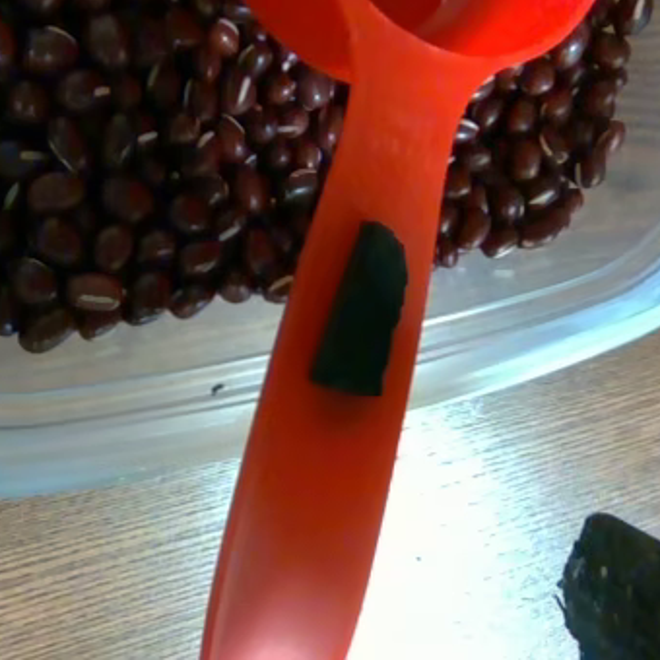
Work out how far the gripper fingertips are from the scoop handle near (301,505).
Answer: 28 millimeters
